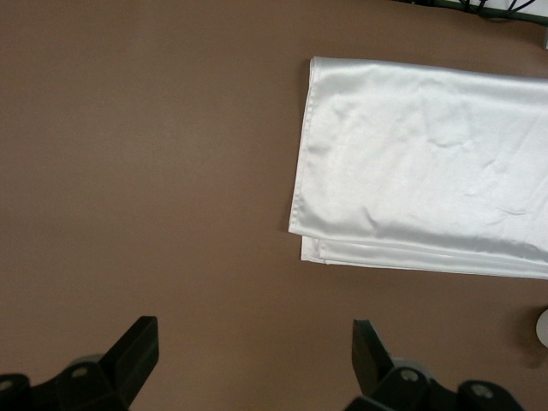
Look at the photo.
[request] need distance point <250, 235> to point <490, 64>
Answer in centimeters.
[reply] 52.1
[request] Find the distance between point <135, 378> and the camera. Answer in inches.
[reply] 5.0
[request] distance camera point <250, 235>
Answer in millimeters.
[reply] 600
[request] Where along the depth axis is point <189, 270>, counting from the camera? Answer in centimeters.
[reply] 60.3
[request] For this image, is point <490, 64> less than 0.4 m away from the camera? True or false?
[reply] false
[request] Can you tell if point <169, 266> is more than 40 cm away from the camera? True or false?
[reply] true
